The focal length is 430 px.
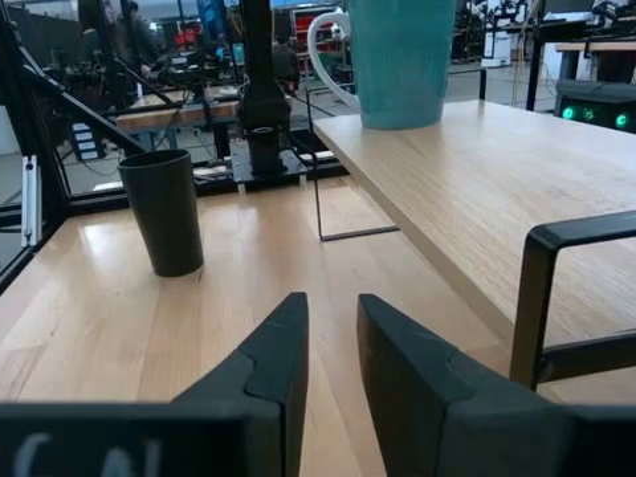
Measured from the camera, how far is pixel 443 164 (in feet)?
0.942

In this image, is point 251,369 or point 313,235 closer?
point 251,369

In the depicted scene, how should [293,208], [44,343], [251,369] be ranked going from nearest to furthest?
[251,369] → [44,343] → [293,208]

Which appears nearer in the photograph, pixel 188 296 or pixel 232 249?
pixel 188 296

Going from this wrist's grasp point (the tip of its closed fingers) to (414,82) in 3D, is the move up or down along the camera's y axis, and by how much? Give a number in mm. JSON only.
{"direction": "up", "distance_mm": 161}

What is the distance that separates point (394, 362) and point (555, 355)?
0.265 ft

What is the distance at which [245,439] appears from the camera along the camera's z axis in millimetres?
37

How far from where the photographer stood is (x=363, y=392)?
30.4 centimetres

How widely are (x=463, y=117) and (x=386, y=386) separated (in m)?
0.400

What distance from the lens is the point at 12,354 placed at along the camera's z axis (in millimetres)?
365

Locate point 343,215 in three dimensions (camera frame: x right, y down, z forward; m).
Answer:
(0.035, -0.032, 0.609)

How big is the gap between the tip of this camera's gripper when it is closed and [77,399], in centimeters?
29.1

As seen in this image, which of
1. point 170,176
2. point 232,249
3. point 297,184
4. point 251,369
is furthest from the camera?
point 297,184

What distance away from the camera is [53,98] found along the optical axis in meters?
0.640

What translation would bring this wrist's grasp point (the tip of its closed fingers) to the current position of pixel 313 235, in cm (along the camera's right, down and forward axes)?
(-1.2, -2.3, 44.5)

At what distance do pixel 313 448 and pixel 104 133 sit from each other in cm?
61.1

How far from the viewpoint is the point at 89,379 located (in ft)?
1.083

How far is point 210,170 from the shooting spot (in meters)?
0.779

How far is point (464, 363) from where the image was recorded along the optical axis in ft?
0.232

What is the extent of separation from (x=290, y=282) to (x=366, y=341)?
14.02 inches

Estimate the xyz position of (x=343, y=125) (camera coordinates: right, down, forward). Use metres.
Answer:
(0.026, -0.118, 0.450)

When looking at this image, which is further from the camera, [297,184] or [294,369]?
[297,184]

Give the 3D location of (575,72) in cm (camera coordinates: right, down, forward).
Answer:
(131.6, -85.1, 225.6)

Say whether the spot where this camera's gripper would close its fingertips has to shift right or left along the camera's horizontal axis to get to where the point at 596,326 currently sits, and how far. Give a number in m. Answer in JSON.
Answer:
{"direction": "right", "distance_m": 0.073}

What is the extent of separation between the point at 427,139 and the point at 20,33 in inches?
24.67

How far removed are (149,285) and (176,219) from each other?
8.2cm

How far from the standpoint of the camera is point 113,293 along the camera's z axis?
1.486 ft
